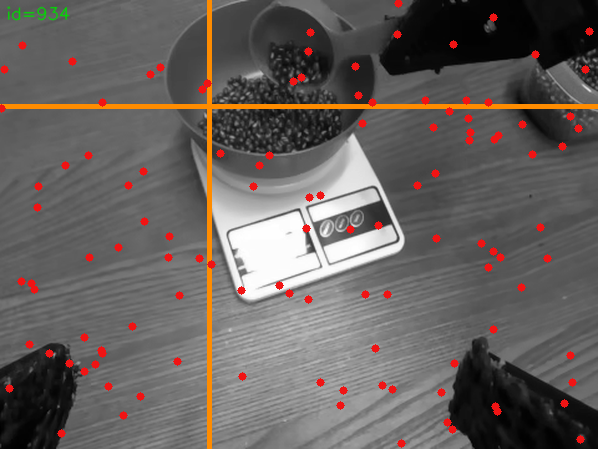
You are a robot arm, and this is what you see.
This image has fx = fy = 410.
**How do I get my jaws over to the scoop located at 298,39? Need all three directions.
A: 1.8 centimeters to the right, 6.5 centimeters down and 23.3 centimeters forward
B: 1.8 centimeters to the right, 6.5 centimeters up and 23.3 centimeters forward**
B

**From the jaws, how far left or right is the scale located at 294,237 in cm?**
1.9 centimeters to the right

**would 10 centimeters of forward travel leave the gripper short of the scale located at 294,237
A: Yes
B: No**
A

